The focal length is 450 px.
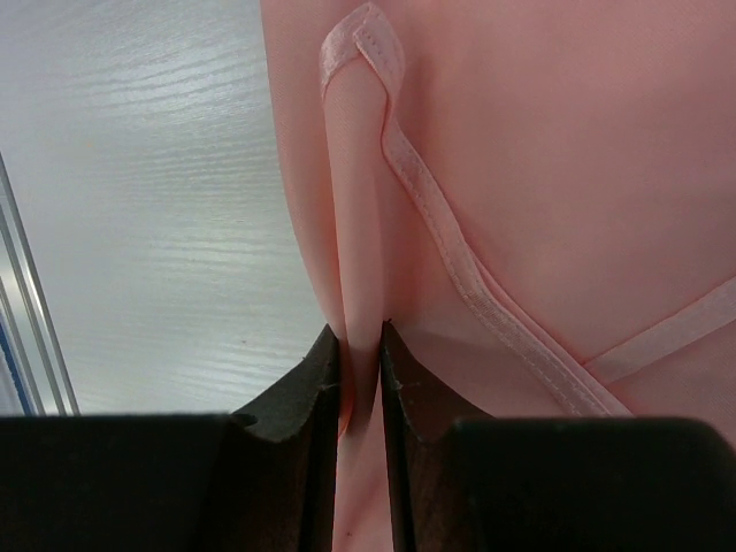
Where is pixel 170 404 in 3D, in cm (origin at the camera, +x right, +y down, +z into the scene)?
(-9.9, 6.5, 22.8)

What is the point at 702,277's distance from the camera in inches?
3.89

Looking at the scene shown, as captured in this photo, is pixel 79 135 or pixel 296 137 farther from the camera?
pixel 79 135

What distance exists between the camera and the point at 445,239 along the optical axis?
0.126 m

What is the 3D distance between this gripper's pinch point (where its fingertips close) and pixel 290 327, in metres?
0.034

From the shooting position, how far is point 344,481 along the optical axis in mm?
160

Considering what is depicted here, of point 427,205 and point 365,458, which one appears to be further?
point 365,458

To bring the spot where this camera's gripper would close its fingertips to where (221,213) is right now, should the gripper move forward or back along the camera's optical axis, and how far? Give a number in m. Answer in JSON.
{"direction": "forward", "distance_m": 0.023}

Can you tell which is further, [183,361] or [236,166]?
[183,361]

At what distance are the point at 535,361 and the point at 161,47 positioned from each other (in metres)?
0.167

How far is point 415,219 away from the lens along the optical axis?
0.129 meters

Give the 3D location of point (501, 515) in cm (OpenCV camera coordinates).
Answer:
(1.1, 1.9, 3.6)

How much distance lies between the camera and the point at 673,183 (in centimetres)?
9.7

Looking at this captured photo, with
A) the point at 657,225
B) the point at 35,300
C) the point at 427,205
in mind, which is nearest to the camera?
the point at 657,225

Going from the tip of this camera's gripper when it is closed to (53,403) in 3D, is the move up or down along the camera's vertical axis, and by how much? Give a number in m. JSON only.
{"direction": "down", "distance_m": 0.063}

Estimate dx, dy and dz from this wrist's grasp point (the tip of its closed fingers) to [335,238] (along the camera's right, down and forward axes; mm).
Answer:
(-8, -33, -10)

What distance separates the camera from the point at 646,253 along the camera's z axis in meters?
0.103

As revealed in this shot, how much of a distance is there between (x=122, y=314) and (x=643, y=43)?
23.5 cm

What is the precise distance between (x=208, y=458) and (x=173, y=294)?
0.179 meters

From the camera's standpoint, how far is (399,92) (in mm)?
122

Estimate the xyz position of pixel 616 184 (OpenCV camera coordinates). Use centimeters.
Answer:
(5.8, -2.1, 10.3)

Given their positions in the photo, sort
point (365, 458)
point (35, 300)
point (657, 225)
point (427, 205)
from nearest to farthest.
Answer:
point (657, 225), point (427, 205), point (365, 458), point (35, 300)

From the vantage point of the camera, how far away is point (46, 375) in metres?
0.291

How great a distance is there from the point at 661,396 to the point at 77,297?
0.268m

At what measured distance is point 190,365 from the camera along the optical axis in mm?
209

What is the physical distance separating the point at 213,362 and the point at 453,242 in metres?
0.128
